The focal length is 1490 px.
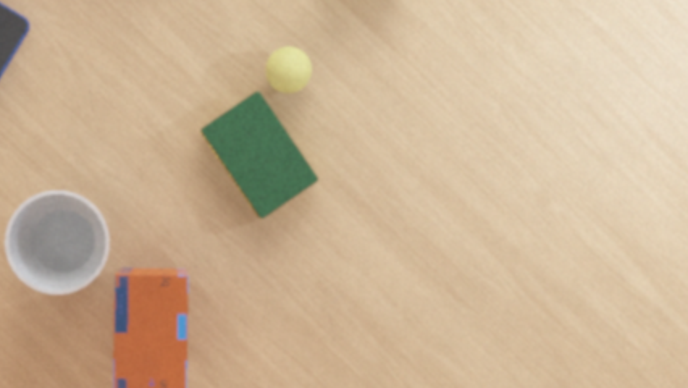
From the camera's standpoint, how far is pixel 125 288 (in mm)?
1205

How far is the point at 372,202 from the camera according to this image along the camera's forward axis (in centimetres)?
141.5

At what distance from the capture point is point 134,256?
1.387 m

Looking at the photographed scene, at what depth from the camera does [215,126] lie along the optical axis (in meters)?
1.372

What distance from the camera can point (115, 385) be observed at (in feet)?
3.946

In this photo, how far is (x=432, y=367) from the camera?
4.655 ft
